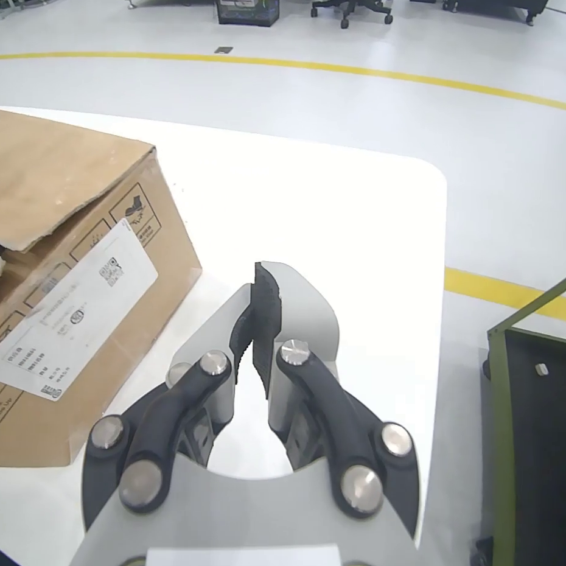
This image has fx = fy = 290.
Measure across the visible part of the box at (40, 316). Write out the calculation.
Real size ≈ 29.2 cm
Endpoints: (40, 118), (40, 465)
Size in pixels = 465 - 118 = 347 px
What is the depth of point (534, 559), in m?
0.512
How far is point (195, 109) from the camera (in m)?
1.642
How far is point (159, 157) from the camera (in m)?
0.472
